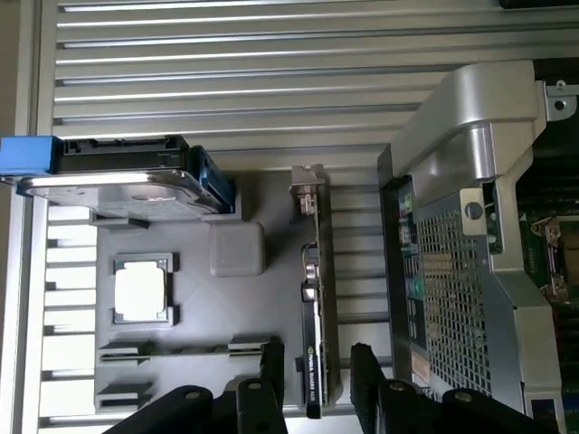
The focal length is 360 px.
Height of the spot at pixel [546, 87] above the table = 16.9 centimeters
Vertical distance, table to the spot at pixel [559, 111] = 16.7 centimeters
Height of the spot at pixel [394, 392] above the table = 23.4 centimeters
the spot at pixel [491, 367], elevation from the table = 14.6 centimeters
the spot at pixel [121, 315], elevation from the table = 1.7 centimeters
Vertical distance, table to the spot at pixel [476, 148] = 16.1 centimeters
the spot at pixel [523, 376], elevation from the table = 17.0 centimeters
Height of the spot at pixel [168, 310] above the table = 1.7 centimeters
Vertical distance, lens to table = 33.4 centimeters
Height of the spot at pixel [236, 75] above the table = 0.0 centimeters
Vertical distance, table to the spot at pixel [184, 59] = 0.0 centimeters
